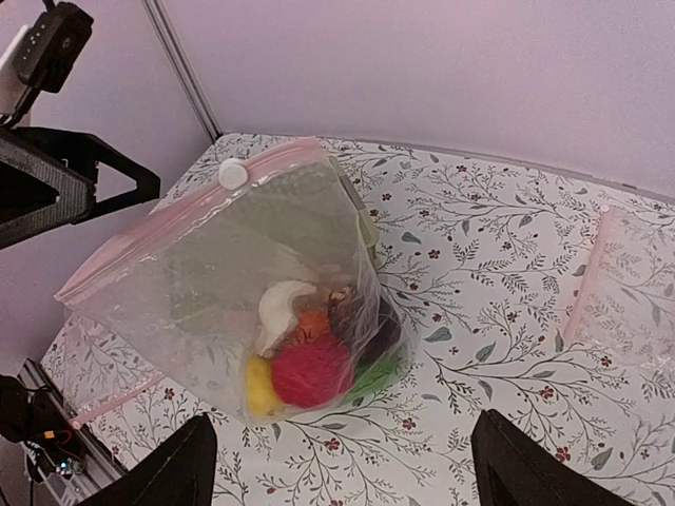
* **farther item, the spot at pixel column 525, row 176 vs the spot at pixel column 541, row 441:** the spot at pixel column 525, row 176
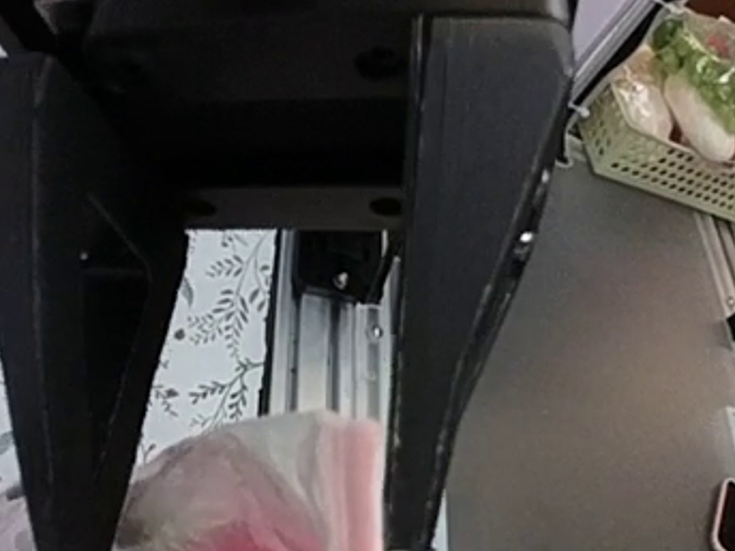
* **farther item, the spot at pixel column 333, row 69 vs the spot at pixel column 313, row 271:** the spot at pixel column 313, row 271
